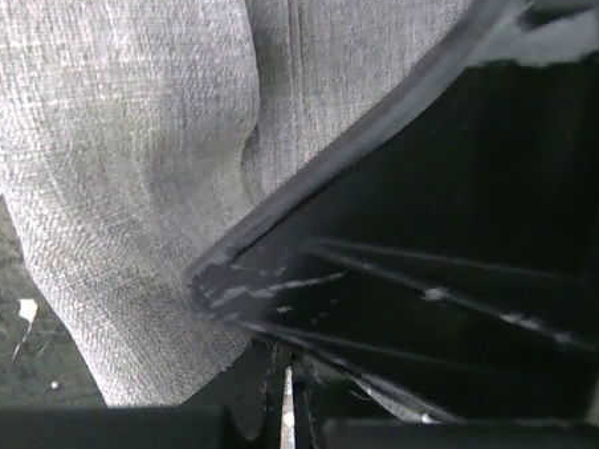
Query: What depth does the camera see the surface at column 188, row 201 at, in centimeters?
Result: It's about 12.2 cm away.
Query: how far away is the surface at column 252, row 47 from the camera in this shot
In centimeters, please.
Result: Close to 11.8 cm.
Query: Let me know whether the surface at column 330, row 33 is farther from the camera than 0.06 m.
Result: yes
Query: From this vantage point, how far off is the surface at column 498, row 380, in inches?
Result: 3.1 in, roughly.
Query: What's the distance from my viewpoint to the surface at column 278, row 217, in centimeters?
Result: 8.8 cm or so.
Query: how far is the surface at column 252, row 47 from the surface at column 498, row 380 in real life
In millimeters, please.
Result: Straight line: 86 mm.
